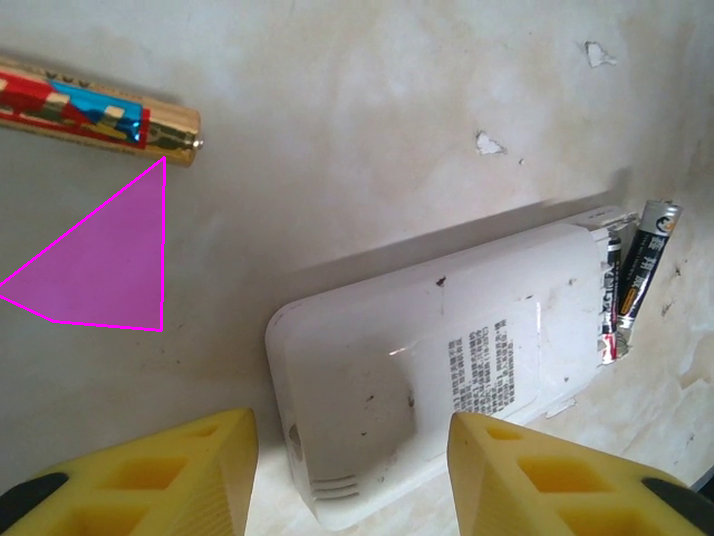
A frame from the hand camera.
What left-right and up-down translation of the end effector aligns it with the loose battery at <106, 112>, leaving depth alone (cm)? Left by 3.9 cm and up by 6.5 cm
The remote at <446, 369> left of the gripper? No
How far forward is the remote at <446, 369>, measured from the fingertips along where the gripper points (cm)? Around 1.2 cm
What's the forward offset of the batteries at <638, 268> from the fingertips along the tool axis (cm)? Around 5.3 cm
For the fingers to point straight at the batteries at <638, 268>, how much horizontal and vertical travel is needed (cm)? Right by 8.8 cm and up by 1.4 cm
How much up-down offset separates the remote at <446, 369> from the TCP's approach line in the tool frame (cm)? Up by 0.7 cm
